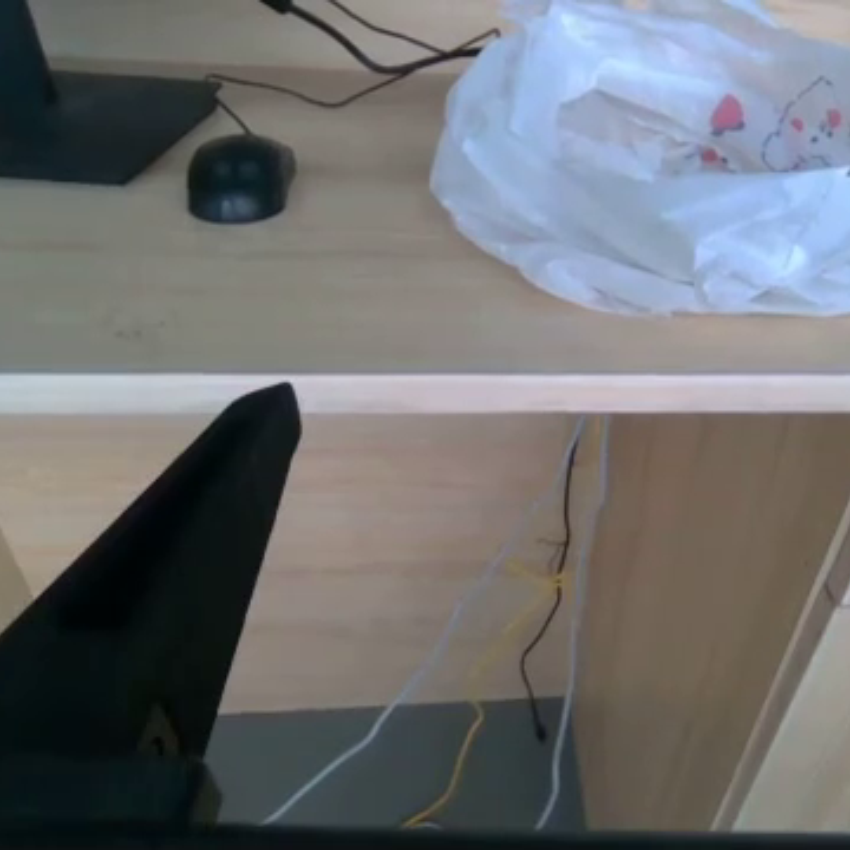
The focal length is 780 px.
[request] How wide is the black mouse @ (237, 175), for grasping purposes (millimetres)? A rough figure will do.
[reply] Approximately 53 mm
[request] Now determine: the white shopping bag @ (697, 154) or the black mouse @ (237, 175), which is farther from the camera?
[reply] The white shopping bag
